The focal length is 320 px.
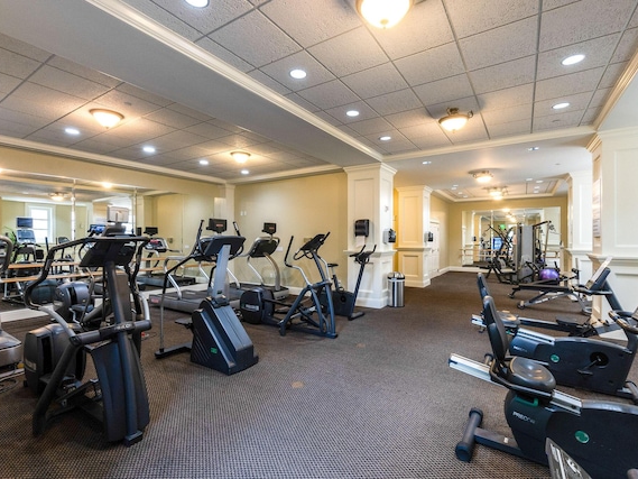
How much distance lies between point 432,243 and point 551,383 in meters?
8.95

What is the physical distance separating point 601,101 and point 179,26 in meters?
4.32

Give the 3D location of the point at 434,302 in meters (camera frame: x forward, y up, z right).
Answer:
(6.48, -1.30, 2.41)

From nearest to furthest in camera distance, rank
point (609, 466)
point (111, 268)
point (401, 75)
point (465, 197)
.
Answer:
1. point (609, 466)
2. point (111, 268)
3. point (401, 75)
4. point (465, 197)

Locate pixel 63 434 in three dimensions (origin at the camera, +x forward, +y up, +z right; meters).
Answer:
(2.23, -1.32, -1.73)

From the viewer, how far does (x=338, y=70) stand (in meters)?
2.92

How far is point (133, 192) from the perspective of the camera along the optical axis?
750 cm

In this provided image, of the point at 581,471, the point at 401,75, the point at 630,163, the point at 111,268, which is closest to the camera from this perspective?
the point at 581,471

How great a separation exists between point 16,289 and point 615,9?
10.4 m

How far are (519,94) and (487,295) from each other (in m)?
2.46

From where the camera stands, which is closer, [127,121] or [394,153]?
[127,121]

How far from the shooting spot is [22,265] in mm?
5481

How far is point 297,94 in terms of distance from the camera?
3.43 m

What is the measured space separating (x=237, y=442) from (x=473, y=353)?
2.73 metres

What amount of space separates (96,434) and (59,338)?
3.15 feet

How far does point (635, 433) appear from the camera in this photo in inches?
56.2

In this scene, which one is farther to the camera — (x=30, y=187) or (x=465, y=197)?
(x=465, y=197)

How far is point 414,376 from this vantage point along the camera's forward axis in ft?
9.99

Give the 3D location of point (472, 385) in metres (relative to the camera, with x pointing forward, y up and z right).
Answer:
(2.81, -1.32, 1.39)

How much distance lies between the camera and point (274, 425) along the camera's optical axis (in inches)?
89.7

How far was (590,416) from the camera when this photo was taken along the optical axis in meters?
1.51

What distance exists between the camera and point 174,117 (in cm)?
418

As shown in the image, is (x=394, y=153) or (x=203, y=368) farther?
(x=394, y=153)
